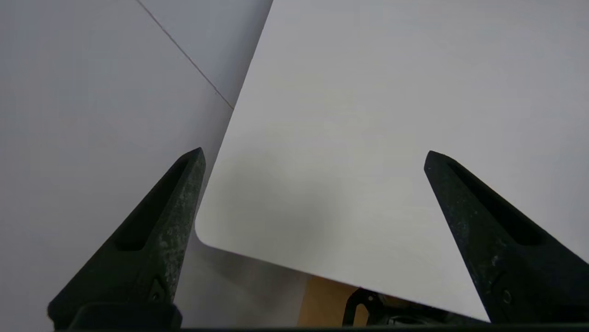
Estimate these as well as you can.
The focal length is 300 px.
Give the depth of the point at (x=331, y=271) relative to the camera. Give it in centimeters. 28.3 cm
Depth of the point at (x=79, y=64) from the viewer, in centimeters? 24.8 cm
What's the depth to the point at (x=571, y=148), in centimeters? 26.1 cm
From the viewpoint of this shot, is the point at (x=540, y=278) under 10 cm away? yes
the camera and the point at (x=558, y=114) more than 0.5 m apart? no
